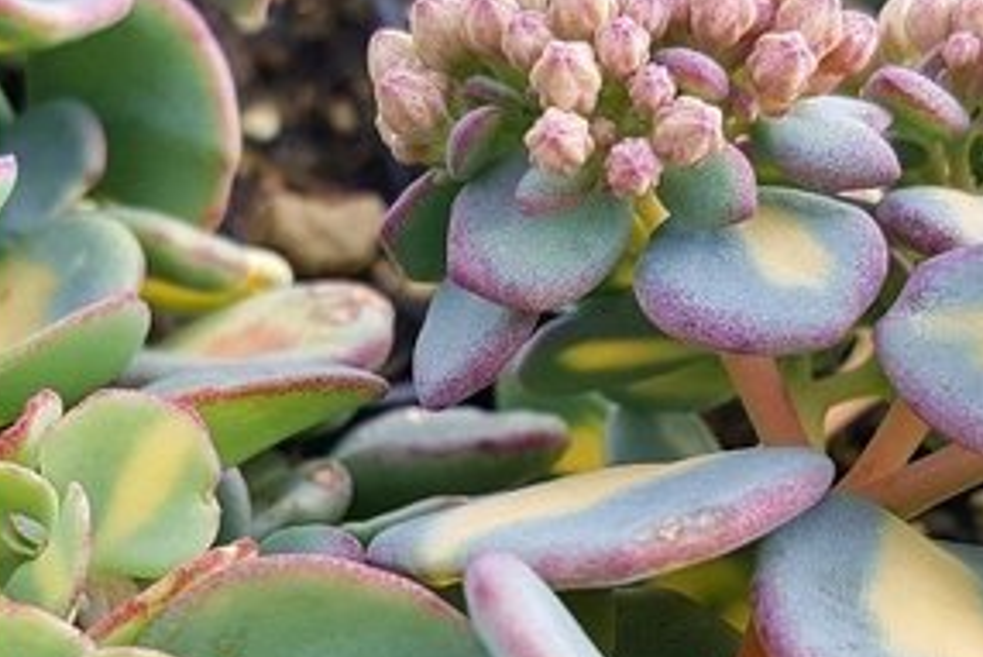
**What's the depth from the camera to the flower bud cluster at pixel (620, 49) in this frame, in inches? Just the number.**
6.0

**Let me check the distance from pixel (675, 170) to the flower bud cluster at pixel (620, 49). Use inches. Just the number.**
0.2

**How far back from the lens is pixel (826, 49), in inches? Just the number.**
6.2

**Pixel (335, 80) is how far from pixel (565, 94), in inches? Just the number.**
3.6

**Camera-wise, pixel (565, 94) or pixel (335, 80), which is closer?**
pixel (565, 94)

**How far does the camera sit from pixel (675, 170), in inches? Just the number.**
6.1

